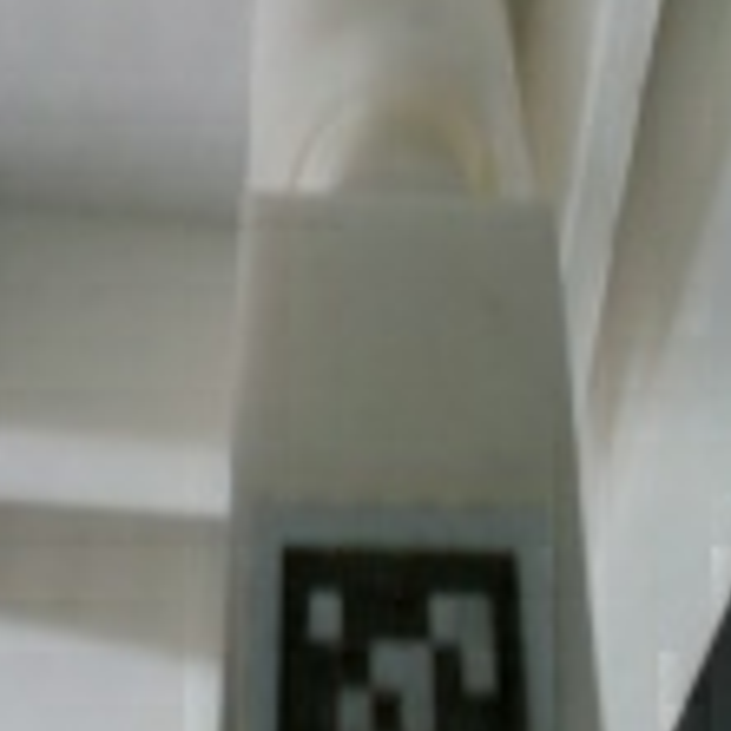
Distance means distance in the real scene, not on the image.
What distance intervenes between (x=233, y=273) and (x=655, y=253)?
0.180 ft

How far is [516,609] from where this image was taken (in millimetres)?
84

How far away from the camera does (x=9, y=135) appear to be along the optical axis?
0.461 ft

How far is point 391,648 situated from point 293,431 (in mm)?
14

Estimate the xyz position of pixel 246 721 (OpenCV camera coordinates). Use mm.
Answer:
(-9, 15, 80)

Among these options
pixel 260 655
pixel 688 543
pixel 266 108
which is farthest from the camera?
pixel 688 543

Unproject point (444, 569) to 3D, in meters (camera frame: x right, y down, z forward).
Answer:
(0.006, 0.009, 0.085)

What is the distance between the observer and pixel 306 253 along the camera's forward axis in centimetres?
9.6

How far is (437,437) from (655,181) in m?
0.05

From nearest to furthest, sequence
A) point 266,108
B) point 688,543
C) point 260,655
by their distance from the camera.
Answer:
1. point 260,655
2. point 266,108
3. point 688,543

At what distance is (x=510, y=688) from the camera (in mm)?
81

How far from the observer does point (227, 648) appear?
3.24 inches

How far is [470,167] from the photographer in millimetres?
108

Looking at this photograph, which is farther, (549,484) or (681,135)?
(681,135)

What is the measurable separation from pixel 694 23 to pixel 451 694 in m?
0.06

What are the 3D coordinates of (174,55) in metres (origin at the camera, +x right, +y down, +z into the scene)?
(-0.025, -0.023, 0.138)

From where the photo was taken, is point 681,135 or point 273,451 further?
point 681,135

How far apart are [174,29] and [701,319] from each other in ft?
0.23

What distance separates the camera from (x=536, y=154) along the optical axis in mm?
129

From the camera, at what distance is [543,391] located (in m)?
0.09

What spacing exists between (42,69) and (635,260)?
77 mm

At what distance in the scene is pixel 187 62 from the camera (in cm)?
13.8

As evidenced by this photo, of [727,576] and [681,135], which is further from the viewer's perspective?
[727,576]
